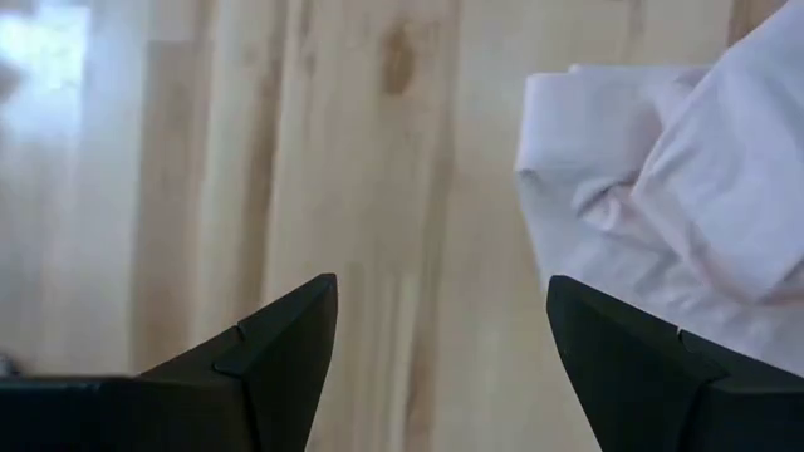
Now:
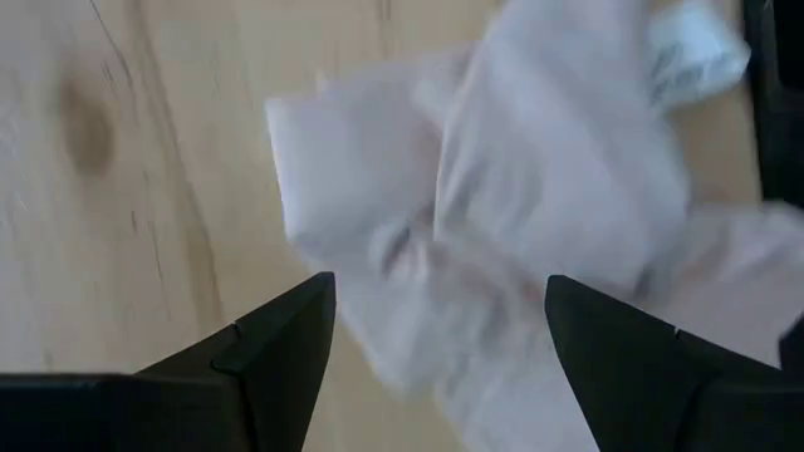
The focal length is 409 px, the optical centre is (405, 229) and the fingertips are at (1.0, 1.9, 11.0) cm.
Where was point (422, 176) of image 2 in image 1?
[634, 151]
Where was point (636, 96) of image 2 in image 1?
out of view
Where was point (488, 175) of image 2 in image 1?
[692, 161]
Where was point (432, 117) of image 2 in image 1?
[659, 111]
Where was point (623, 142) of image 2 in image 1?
out of view
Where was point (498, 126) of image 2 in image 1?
[714, 126]
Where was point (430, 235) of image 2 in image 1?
[627, 196]
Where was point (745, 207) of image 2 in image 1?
out of view
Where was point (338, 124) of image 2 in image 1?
[581, 101]
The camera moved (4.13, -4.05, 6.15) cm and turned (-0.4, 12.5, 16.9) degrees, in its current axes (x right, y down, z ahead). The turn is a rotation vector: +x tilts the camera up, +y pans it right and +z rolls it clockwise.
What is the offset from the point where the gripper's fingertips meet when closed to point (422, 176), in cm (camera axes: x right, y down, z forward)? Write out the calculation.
Match in image 1: (634, 151)
Lens distortion: small
Without the rotation = (634, 151) rotated by (0.4, -12.5, -16.9) degrees = (500, 109)
Parallax in x = 500 - 422 = 78 px
Pixels from centre = 500 - 405 = 95 px
Depth = (focal length · move right - pixels from centre · move ahead) / parallax = (409 · 4.13 - 95 · 6.15) / 78 = (1689.17 - 584.25) / 78 = 1104.92 / 78 = 14.2 cm
Right of the camera = (x - centre x) · depth / focal length = (422 - 405) · 14.2 / 409 = 0.6 cm
Down from the camera = (y - centre y) · depth / focal length = (176 - 229) · 14.2 / 409 = -1.8 cm
Offset = (right, down, depth) - fingertips = (0.6, -1.8, 14.2) - (1.0, 1.9, 11.0) = (-0.4, -3.7, 3.2) cm
If I closed now, would that point be between the fingertips? no
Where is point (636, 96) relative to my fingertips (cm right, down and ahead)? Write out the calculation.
Match in image 1: out of view, so can't triangulate
Depth by eye ≈ 11.8 cm
Right of the camera = (x - centre x) · depth / focal length = (636 - 405) · 11.8 / 409 = 6.7 cm
Down from the camera = (y - centre y) · depth / focal length = (96 - 229) · 11.8 / 409 = -3.8 cm
Offset = (right, down, depth) - fingertips = (6.7, -3.8, 11.8) - (1.0, 1.9, 11.0) = (5.7, -5.7, 0.8) cm
If I closed now, would that point be between the fingertips? no
